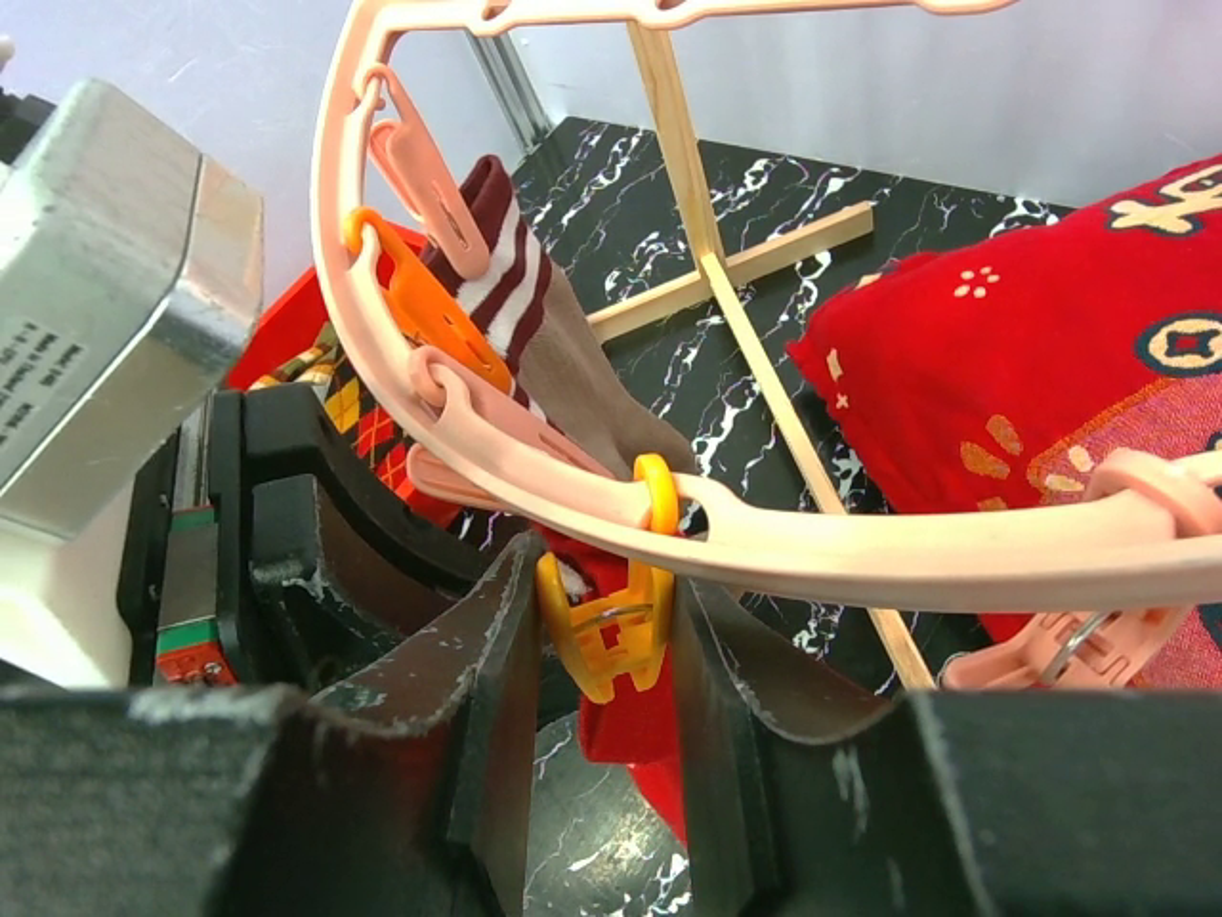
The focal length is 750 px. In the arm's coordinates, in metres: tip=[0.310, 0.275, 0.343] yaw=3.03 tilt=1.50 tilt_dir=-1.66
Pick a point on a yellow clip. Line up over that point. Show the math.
Yellow clip: pixel (596, 654)
Spot straight below the gripper: (609, 564)
Gap right in the picture ≈ -0.003 m
Gap up in the picture ≈ -0.017 m
Picture right, in the arm's axes = (cos(yaw), sin(yaw)) = (cos(3.03), sin(3.03)) = (-0.994, 0.111)
Picture up, in the arm's axes = (-sin(yaw), cos(yaw)) = (-0.111, -0.994)
Move = gap right * picture right + gap up * picture up = -0.003 * (-0.994, 0.111) + (-0.017) * (-0.111, -0.994) = (0.005, 0.017) m
Target = tip + move = (0.310, 0.275) + (0.005, 0.017) = (0.315, 0.292) m
Distance to move = sqrt(0.005^2 + 0.017^2) = 0.018 m
Lined up before moving (within 0.02 m)? 0.018 < 0.02, so yes
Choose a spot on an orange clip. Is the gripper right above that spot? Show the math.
Orange clip: pixel (426, 314)
Spot straight below the gripper: (609, 564)
Gap right in the picture ≈ -0.039 m
Gap up in the picture ≈ 0.064 m
Picture right, in the arm's axes = (cos(yaw), sin(yaw)) = (cos(3.03), sin(3.03)) = (-0.994, 0.111)
Picture up, in the arm's axes = (-sin(yaw), cos(yaw)) = (-0.111, -0.994)
Move = gap right * picture right + gap up * picture up = -0.039 * (-0.994, 0.111) + 0.064 * (-0.111, -0.994) = (0.032, -0.068) m
Target = tip + move = (0.310, 0.275) + (0.032, -0.068) = (0.342, 0.207) m
Distance to move = sqrt(0.032^2 + (-0.068)^2) = 0.075 m
Lined up (within 0.02 m)? 0.075 >= 0.02, so no
